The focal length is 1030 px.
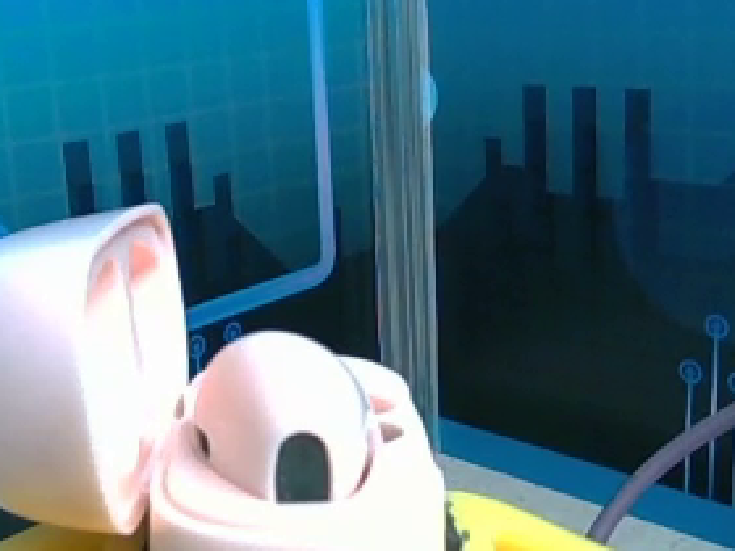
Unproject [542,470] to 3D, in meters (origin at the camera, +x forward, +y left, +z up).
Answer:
(0.872, -0.142, -0.159)

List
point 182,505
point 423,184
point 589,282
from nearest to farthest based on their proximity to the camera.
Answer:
1. point 182,505
2. point 589,282
3. point 423,184

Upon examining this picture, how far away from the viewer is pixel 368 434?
2.93 inches

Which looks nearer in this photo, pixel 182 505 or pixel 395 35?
pixel 182 505

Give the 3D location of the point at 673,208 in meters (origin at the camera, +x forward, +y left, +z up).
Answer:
(0.764, -0.222, 0.050)

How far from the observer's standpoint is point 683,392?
0.798 m

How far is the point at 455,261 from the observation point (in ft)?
2.976

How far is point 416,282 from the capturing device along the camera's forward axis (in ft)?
3.006

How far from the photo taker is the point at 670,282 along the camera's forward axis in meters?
0.781

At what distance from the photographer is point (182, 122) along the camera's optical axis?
730 mm

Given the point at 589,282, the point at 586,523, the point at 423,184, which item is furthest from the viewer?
the point at 423,184

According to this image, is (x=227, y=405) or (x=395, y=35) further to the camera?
(x=395, y=35)

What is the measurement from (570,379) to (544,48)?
0.269 meters

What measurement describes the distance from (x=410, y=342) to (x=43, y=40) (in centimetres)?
44.0

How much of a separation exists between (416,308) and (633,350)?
0.197 m

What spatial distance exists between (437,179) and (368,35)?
139mm

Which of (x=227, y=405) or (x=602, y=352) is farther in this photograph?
(x=602, y=352)

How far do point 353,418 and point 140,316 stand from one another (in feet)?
0.076

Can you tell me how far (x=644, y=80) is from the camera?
752mm

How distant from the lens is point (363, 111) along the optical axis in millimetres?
876

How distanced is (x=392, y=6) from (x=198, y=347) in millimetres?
326

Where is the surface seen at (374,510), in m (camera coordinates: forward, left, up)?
(0.070, 0.000, -0.015)

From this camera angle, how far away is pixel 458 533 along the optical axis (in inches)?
3.21
